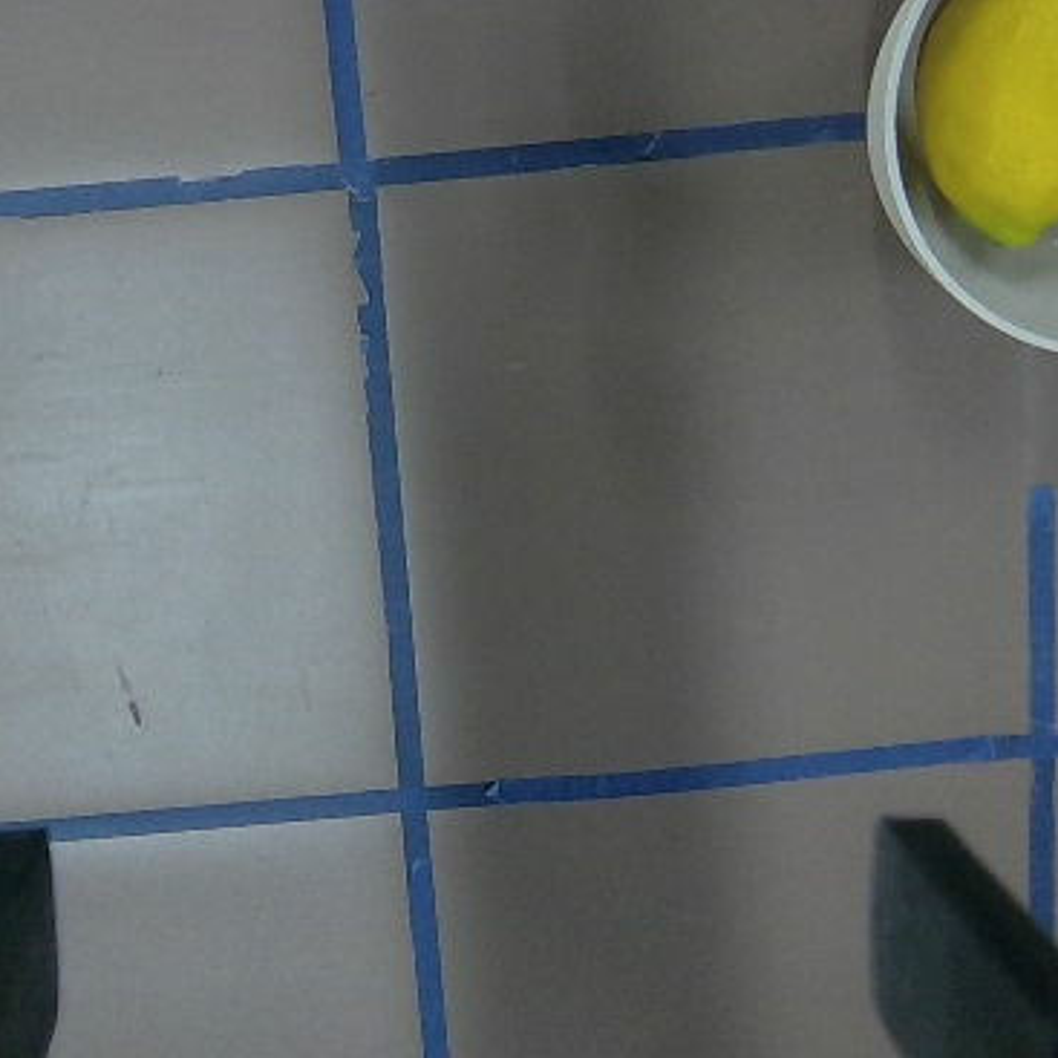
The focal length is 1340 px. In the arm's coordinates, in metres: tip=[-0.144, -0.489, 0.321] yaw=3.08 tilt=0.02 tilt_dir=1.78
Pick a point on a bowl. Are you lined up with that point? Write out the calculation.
Bowl: pixel (1036, 324)
Where the gripper would land: (387, 412)
Offset right in the image ≈ 0.204 m
Offset up in the image ≈ 0.035 m
Image right, in the arm's axes = (cos(yaw), sin(yaw)) = (cos(3.08), sin(3.08)) = (-0.998, 0.062)
Image up, in the arm's axes = (-sin(yaw), cos(yaw)) = (-0.062, -0.998)
Move = offset right × image right + offset up × image up = 0.204 × (-0.998, 0.062) + 0.035 × (-0.062, -0.998) = (-0.206, -0.022) m
New position = tip + move = (-0.144, -0.489) + (-0.206, -0.022) = (-0.350, -0.511) m
Length of the move = √((-0.206)² + (-0.022)²) = 0.207 m
Lined up (within 0.02 m)? 0.207 ≥ 0.02, so no
